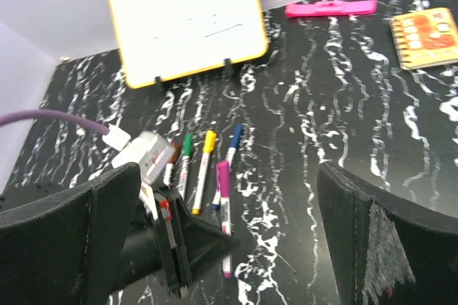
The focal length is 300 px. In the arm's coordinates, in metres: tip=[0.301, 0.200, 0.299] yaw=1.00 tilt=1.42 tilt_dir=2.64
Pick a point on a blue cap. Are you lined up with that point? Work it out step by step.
Blue cap: pixel (239, 129)
Spot straight below the gripper: (321, 251)
Offset right in the image ≈ -0.103 m
Offset up in the image ≈ 0.195 m
Image right, in the arm's axes = (cos(yaw), sin(yaw)) = (cos(1.00), sin(1.00)) = (0.540, 0.841)
Image up, in the arm's axes = (-sin(yaw), cos(yaw)) = (-0.841, 0.540)
Move = offset right × image right + offset up × image up = -0.103 × (0.540, 0.841) + 0.195 × (-0.841, 0.540) = (-0.220, 0.019) m
Target = tip + move = (0.301, 0.200) + (-0.220, 0.019) = (0.081, 0.219) m
Distance to move = √((-0.220)² + 0.019²) = 0.221 m
Lined up (within 0.02 m)? 0.221 ≥ 0.02, so no
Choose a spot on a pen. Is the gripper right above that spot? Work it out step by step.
Pen: pixel (210, 137)
Spot straight below the gripper: (321, 251)
Offset right in the image ≈ -0.154 m
Offset up in the image ≈ 0.190 m
Image right, in the arm's axes = (cos(yaw), sin(yaw)) = (cos(1.00), sin(1.00)) = (0.540, 0.841)
Image up, in the arm's axes = (-sin(yaw), cos(yaw)) = (-0.841, 0.540)
Move = offset right × image right + offset up × image up = -0.154 × (0.540, 0.841) + 0.190 × (-0.841, 0.540) = (-0.243, -0.027) m
Target = tip + move = (0.301, 0.200) + (-0.243, -0.027) = (0.058, 0.173) m
Distance to move = √((-0.243)² + (-0.027)²) = 0.244 m
Lined up (within 0.02 m)? 0.244 ≥ 0.02, so no
